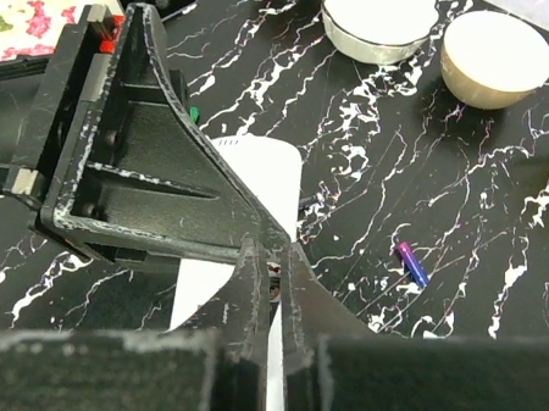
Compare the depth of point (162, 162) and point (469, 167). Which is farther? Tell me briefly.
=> Out of point (162, 162) and point (469, 167), the one further from the camera is point (469, 167).
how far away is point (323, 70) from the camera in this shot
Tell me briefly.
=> The distance from the camera to point (323, 70) is 21.6 inches.
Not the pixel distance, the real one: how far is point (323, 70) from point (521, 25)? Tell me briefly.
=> Point (323, 70) and point (521, 25) are 8.7 inches apart.
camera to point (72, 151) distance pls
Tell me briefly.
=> Looking through the camera, point (72, 151) is about 6.7 inches away.
